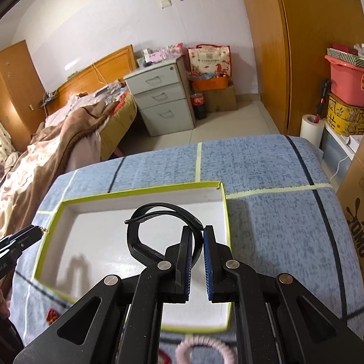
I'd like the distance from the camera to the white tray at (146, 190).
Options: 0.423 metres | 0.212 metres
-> 0.212 metres
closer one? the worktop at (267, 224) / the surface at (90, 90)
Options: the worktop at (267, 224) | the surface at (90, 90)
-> the worktop at (267, 224)
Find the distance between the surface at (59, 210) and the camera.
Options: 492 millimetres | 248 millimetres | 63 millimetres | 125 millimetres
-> 248 millimetres
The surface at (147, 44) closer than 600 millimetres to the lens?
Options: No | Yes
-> No
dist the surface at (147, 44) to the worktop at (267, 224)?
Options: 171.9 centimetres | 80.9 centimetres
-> 171.9 centimetres
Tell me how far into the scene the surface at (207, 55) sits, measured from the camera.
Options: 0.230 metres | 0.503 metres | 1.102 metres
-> 1.102 metres
